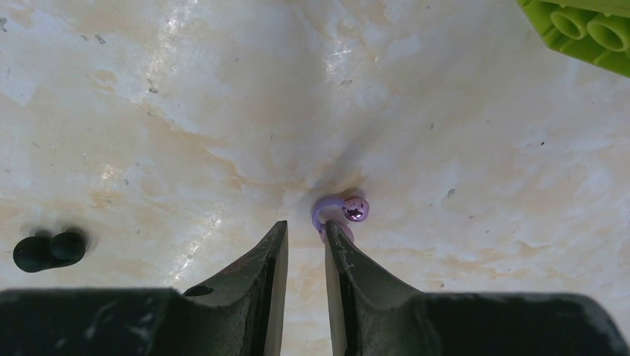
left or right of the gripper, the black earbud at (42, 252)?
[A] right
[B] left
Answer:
[B] left
